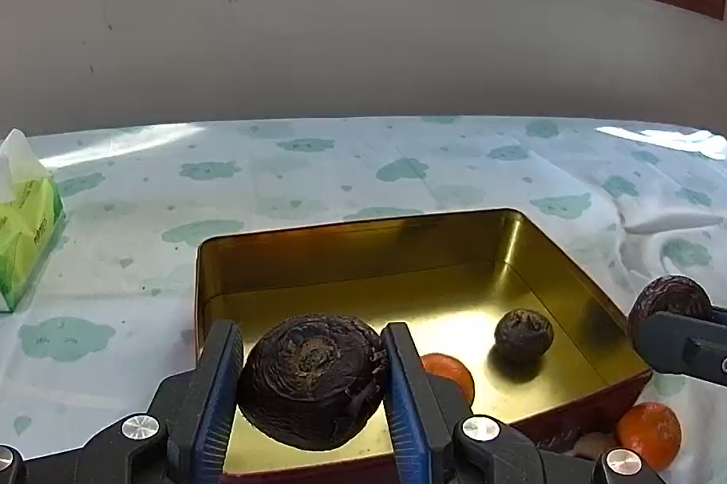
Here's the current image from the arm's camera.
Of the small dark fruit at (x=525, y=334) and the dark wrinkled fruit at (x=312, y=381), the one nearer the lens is the dark wrinkled fruit.
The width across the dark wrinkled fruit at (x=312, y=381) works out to 32 millimetres.
